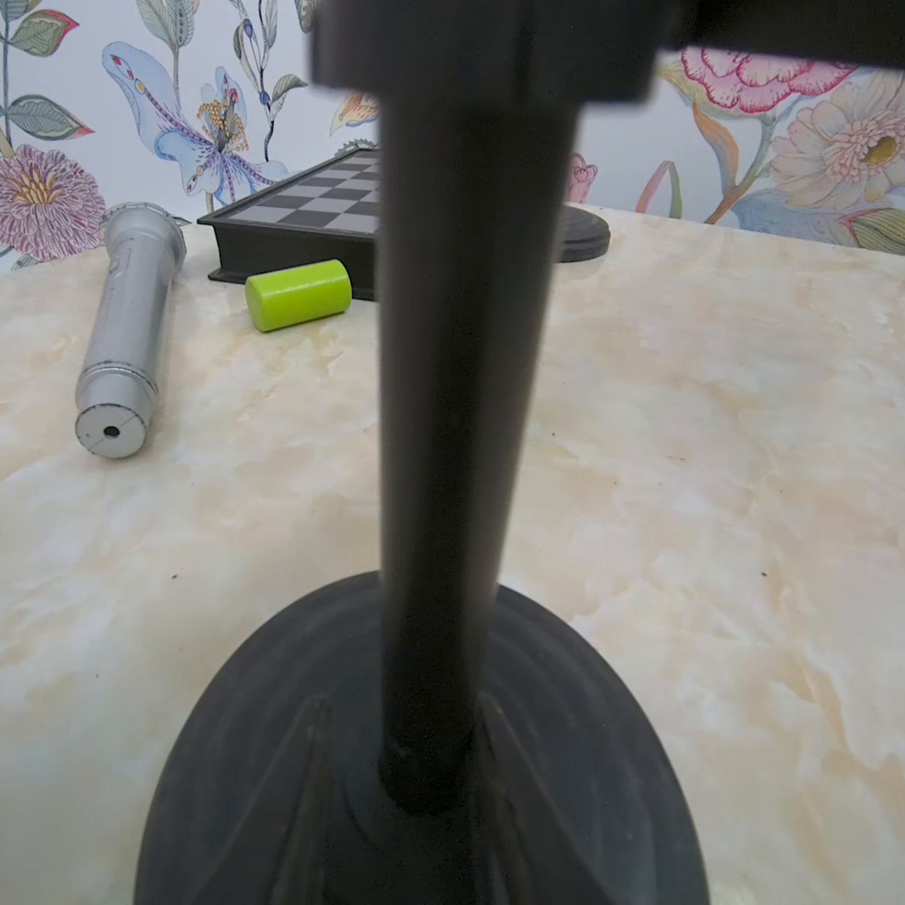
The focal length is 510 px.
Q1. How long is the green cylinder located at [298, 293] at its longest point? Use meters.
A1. 0.063 m, roughly.

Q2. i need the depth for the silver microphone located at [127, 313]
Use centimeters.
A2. It's about 25.2 cm away.

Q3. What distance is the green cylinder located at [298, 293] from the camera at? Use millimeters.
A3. Close to 301 mm.

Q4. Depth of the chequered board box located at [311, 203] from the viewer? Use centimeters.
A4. It's roughly 39.3 cm from the lens.

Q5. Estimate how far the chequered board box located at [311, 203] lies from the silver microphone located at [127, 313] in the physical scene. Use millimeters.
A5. Approximately 192 mm.

